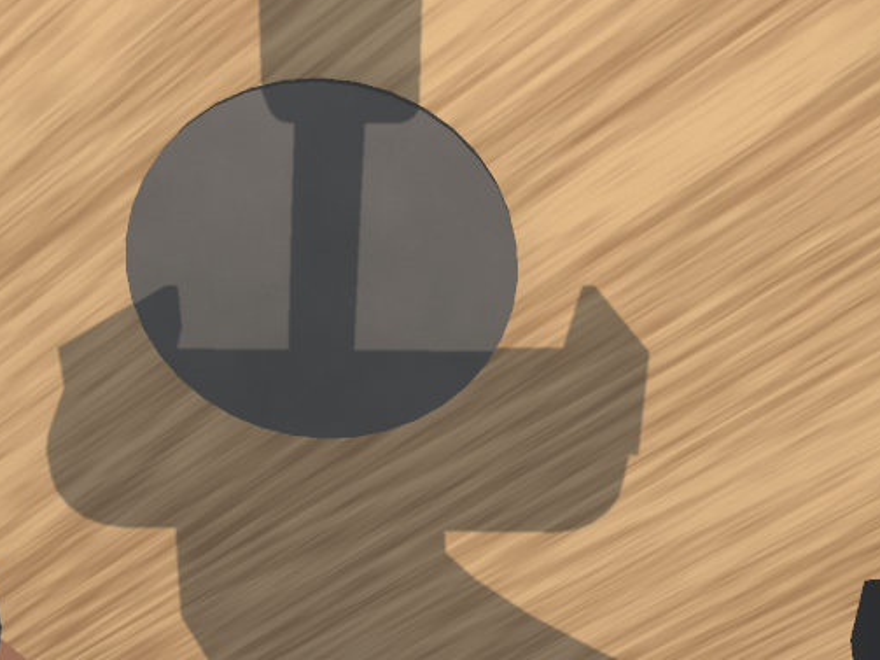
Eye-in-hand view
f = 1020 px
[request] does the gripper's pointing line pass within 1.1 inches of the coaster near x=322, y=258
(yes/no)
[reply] no
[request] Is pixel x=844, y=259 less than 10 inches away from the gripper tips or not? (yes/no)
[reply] yes
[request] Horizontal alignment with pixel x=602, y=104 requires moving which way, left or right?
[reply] right
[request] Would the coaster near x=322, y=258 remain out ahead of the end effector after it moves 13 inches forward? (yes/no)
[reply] no
